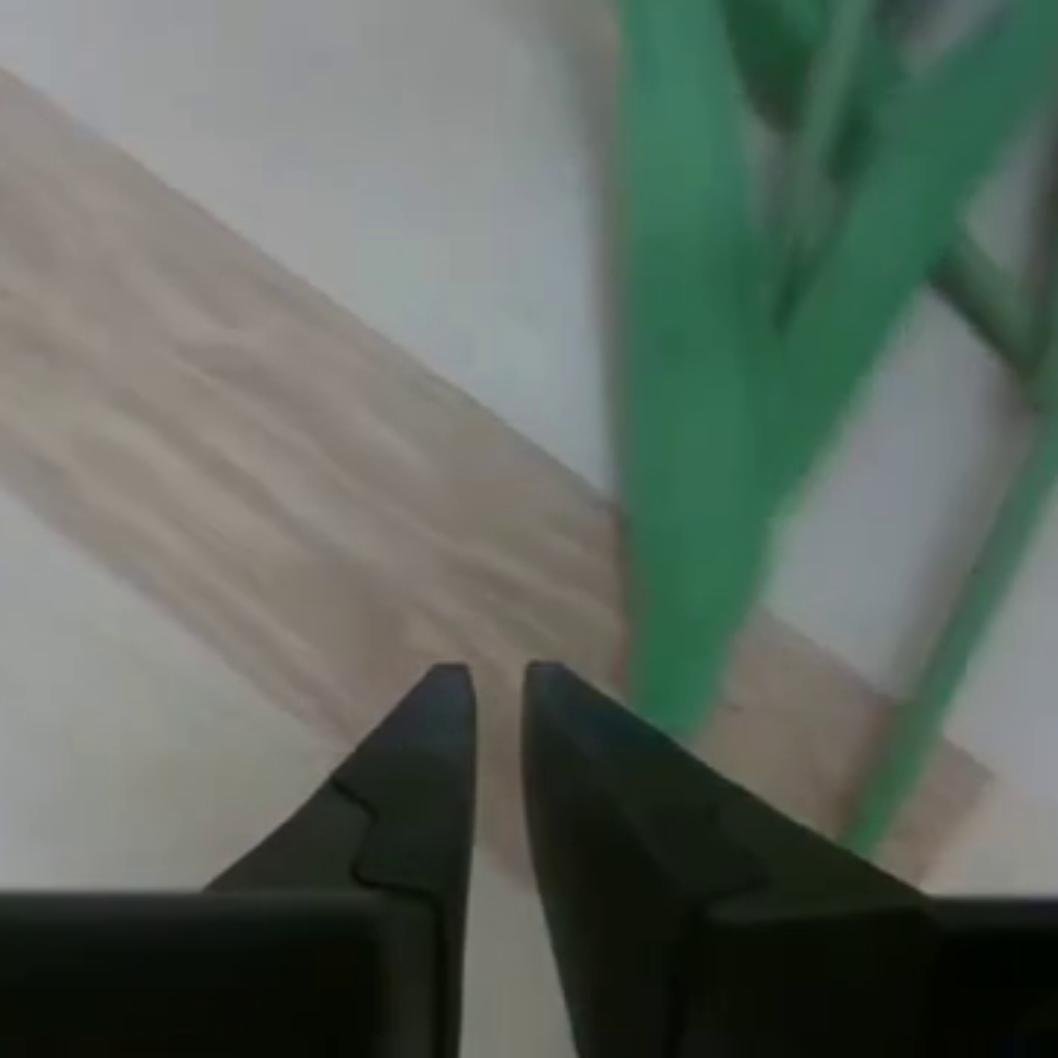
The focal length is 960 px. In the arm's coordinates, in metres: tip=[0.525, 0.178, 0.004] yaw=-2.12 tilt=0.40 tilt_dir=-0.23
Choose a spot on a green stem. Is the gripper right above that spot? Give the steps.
Green stem: pixel (1021, 515)
Spot straight below the gripper: (502, 681)
Offset right in the image ~ 0.063 m
Offset up in the image ~ 0.021 m
Image right, in the arm's axes = (cos(yaw), sin(yaw)) = (cos(-2.12), sin(-2.12)) = (-0.522, -0.853)
Image up, in the arm's axes = (-sin(yaw), cos(yaw)) = (0.853, -0.522)
Move = offset right * image right + offset up * image up = 0.063 * (-0.522, -0.853) + 0.021 * (0.853, -0.522) = (-0.015, -0.065) m
New position = tip + move = (0.525, 0.178) + (-0.015, -0.065) = (0.510, 0.113) m
Distance to move = sqrt((-0.015)**2 + (-0.065)**2) = 0.067 m
Lined up (within 0.02 m)? 0.067 >= 0.02, so no
